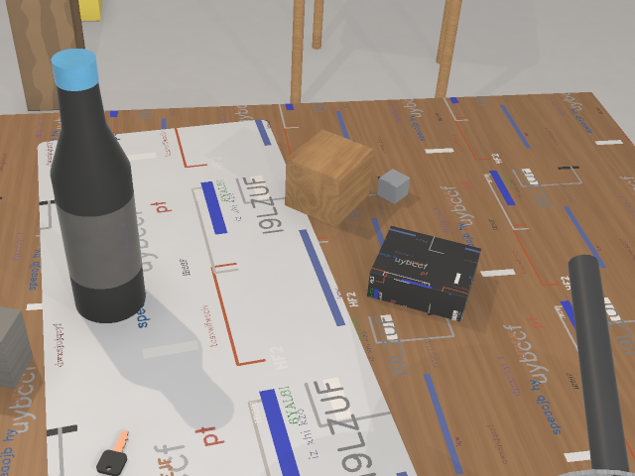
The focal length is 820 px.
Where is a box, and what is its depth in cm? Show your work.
Pixel: (424, 273)
Edge pixels: (376, 259), (471, 285)
Size in the image = √((471 − 376)² + (285 − 259)²) = 98 px
Actual size ≈ 8.5 cm
Depth = focal length × actual size / size in the image = 820 × 8.5 / 98 = 71.1 cm
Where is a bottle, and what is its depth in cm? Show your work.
Pixel: (94, 197)
Edge pixels: (54, 192), (131, 179)
Size in the image = √((131 − 54)² + (192 − 179)²) = 78 px
Actual size ≈ 5.7 cm
Depth = focal length × actual size / size in the image = 820 × 5.7 / 78 = 59.9 cm
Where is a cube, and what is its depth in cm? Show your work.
Pixel: (393, 185)
Edge pixels: (379, 179), (407, 193)
Size in the image = √((407 − 379)² + (193 − 179)²) = 31 px
Actual size ≈ 3.3 cm
Depth = focal length × actual size / size in the image = 820 × 3.3 / 31 = 87.3 cm
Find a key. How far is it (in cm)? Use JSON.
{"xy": [114, 457], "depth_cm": 59.0}
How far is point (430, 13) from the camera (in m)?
2.753
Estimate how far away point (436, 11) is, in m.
2.768
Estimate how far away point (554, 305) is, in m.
0.740
